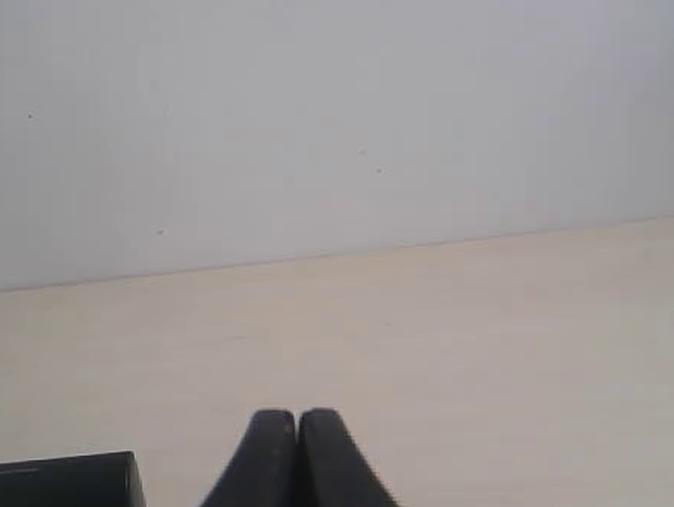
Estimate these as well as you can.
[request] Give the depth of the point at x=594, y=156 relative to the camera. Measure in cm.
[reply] 67.8 cm
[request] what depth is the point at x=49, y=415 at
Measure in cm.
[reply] 50.6 cm
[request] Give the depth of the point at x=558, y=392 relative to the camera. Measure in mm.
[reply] 487 mm
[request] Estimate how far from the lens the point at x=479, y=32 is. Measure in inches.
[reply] 24.4 in
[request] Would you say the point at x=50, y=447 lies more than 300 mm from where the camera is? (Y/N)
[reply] Y
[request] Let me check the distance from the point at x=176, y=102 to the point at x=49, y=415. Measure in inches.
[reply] 10.7 in
